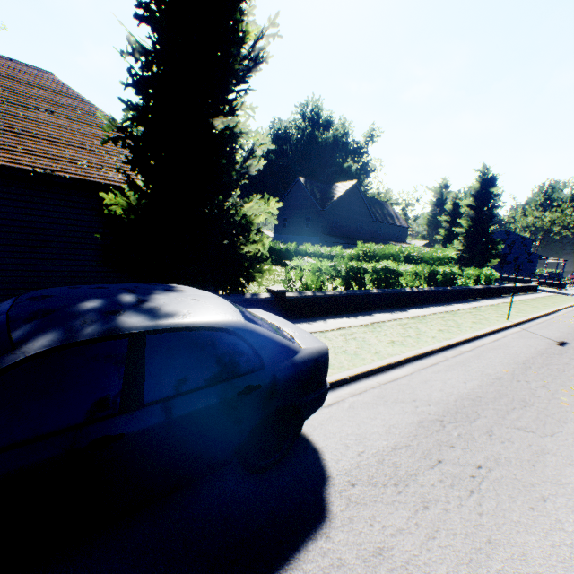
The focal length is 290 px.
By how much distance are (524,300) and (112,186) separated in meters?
24.0

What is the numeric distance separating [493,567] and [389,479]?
93cm

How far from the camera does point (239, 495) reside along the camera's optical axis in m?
2.59

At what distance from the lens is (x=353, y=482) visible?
2.87m

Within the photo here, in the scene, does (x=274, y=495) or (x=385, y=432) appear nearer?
(x=274, y=495)

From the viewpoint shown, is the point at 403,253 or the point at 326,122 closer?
the point at 403,253

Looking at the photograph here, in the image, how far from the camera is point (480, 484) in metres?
2.98

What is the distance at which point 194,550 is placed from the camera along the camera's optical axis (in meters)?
2.10

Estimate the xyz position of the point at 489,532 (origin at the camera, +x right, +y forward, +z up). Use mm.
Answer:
(1737, 2465, -2107)

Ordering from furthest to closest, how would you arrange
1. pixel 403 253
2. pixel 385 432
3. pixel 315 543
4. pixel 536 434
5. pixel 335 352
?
pixel 403 253, pixel 335 352, pixel 536 434, pixel 385 432, pixel 315 543

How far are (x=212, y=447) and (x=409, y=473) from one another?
2137 mm

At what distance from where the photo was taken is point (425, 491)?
284 cm

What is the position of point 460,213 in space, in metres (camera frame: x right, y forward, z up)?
(35.92, 59.41, 15.13)

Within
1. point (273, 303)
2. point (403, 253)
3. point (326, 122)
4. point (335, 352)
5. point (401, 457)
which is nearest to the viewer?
point (401, 457)

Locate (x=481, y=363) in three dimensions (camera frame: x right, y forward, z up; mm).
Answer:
(4466, 6602, -1764)

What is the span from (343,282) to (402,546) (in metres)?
10.1

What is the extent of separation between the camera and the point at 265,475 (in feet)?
9.32

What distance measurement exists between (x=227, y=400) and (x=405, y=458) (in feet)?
7.52

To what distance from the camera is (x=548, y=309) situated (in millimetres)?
15703

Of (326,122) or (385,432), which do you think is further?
(326,122)

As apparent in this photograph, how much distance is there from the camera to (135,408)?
77.1 inches

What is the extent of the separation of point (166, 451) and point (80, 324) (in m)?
1.09

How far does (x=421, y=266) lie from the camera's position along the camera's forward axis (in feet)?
47.8
